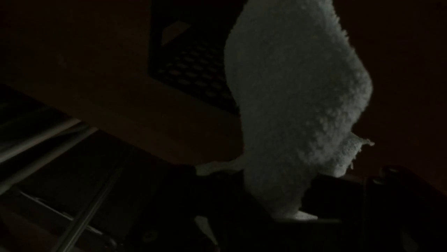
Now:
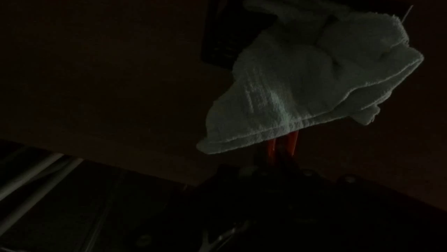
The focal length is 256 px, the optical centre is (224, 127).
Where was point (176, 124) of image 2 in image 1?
[186, 116]
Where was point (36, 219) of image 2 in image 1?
[51, 173]
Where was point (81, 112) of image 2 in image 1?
[103, 89]
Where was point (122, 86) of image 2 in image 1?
[141, 73]
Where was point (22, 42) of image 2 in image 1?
[59, 18]
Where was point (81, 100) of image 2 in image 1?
[104, 79]
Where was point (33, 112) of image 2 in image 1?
[60, 81]
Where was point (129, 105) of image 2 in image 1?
[145, 92]
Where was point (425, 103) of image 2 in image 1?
[424, 144]
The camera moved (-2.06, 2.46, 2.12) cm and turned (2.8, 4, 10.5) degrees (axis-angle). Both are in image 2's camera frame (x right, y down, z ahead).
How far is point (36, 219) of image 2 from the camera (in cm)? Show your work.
Match in image 1: (51, 173)
Lens distortion: small
With the camera's turn undone = (51, 173) rotated by (-2.8, -4, -10.5) degrees = (35, 223)
Parallax in y = 223 - 219 = 4 px, too small to triangulate
Depth: about 89.9 cm
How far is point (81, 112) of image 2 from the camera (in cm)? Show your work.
Match in image 1: (103, 89)
Lens distortion: small
With the camera's turn undone = (103, 89) rotated by (-2.8, -4, -10.5) degrees = (77, 126)
Parallax in y = 126 - 112 = 14 px
Pixels from centre = 126 - 127 = -1 px
Depth = (focal length * move down - pixels from centre * move ahead) / parallax = (256 * 2.46 - (-1) * 2.12) / 14 = (629.76 - (-2.12)) / 14 = 631.88 / 14 = 45.1 cm
